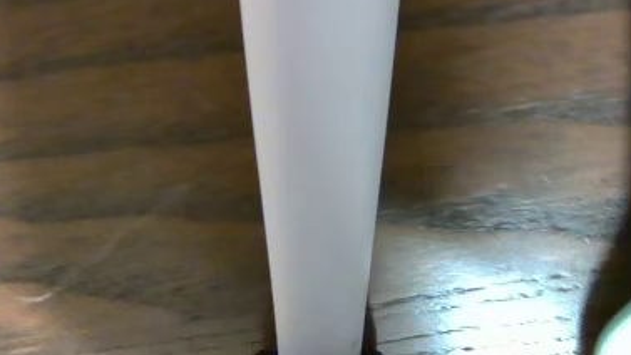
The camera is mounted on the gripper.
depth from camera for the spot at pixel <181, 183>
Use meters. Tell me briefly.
The camera is 0.086 m from the spot at pixel <181, 183>.
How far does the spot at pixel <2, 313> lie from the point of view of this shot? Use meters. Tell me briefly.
About 0.096 m.
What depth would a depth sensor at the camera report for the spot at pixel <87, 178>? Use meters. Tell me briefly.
Looks like 0.087 m.
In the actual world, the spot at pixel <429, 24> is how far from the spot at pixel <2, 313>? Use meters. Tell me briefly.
approx 0.088 m
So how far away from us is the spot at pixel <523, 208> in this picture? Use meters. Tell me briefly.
Maybe 0.085 m.
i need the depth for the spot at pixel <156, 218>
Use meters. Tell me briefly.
The spot at pixel <156, 218> sits about 0.088 m away.
